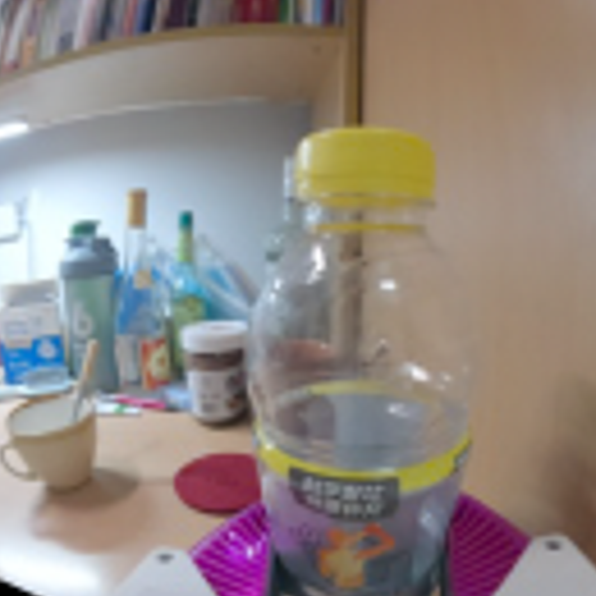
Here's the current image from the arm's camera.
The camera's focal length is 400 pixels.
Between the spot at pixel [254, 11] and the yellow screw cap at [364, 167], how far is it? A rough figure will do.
~527 millimeters
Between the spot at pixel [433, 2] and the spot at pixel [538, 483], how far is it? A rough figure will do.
~332 millimeters
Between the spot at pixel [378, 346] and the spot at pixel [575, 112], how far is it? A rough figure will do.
~136 millimeters
